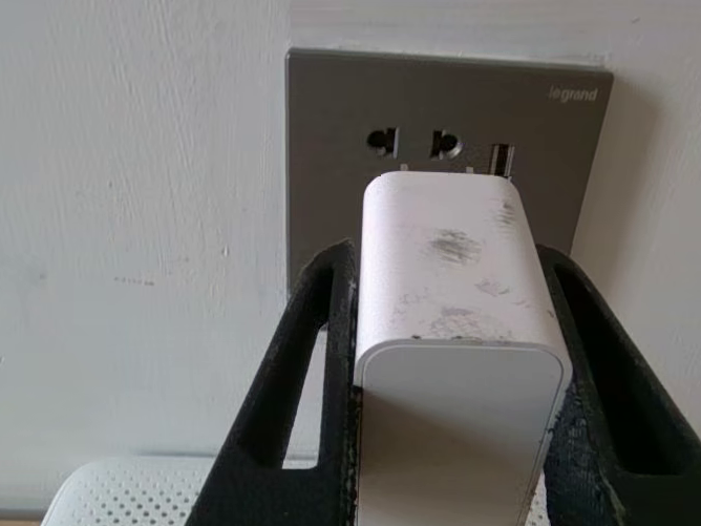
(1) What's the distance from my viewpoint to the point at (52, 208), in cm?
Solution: 21 cm or so.
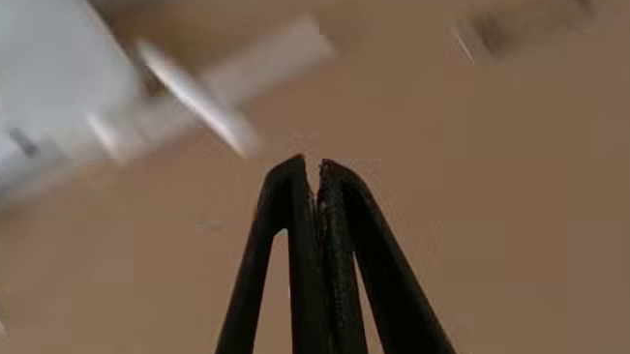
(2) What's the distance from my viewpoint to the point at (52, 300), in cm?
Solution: 39 cm or so.
